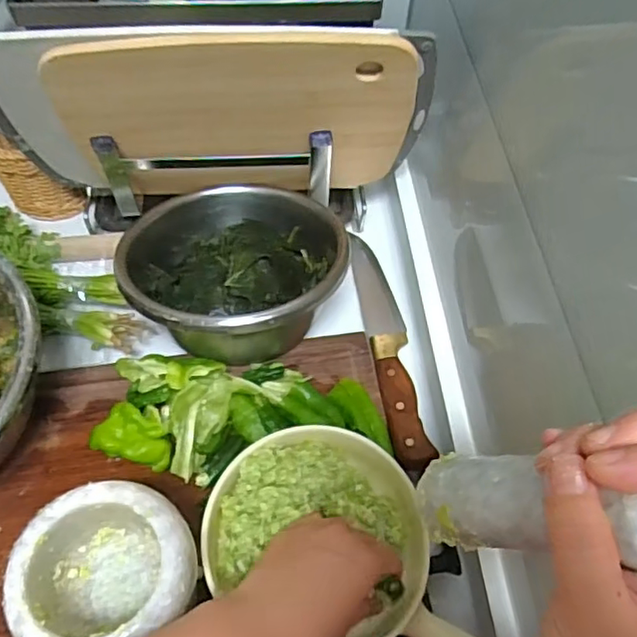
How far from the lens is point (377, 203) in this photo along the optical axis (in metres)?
0.67

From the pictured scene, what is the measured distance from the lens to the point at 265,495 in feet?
1.35

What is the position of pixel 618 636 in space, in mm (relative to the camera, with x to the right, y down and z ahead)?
(90, 96, 178)

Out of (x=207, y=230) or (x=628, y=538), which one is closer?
(x=628, y=538)

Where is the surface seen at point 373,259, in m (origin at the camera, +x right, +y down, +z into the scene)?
(0.059, -0.062, 0.626)

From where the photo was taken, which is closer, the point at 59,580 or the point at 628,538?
the point at 628,538

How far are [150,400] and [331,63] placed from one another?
0.962ft

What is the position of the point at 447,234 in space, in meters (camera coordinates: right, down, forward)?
(0.146, -0.095, 0.666)

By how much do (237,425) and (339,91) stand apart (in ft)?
0.92

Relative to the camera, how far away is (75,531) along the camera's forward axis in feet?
1.23

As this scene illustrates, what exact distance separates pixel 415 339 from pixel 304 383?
0.425ft

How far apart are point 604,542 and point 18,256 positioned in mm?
568

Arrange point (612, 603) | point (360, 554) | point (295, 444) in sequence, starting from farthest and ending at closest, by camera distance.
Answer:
point (295, 444) > point (360, 554) > point (612, 603)

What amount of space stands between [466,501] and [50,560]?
26.7cm

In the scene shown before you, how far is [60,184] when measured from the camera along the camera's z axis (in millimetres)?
602

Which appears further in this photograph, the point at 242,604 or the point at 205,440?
the point at 205,440

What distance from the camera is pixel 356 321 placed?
0.59m

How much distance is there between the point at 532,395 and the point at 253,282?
0.883 feet

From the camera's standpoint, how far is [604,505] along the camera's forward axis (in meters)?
0.19

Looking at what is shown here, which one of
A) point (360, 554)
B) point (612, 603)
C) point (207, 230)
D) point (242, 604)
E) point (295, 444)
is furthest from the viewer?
point (207, 230)

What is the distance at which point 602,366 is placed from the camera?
0.52 meters

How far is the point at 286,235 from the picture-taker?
0.59 m

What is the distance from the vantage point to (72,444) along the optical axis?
0.48m
